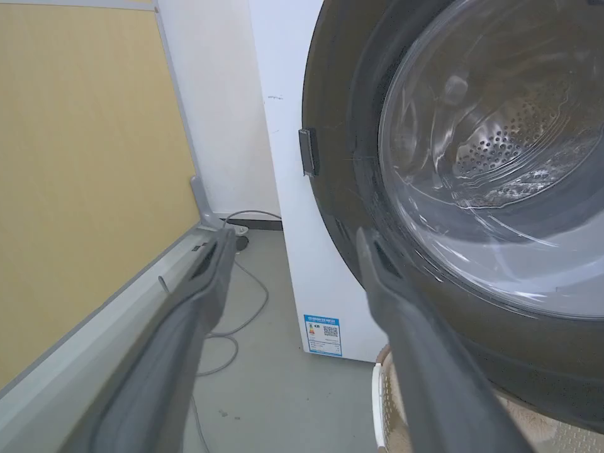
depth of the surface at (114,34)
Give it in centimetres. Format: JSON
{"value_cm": 74}
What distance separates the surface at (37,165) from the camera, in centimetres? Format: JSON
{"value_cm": 62}
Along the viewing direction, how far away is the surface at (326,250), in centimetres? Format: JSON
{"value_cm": 50}
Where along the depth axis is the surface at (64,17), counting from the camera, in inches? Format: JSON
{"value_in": 24}
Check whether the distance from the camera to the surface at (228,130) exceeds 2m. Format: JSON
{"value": false}
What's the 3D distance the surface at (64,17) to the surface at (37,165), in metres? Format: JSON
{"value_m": 0.32}
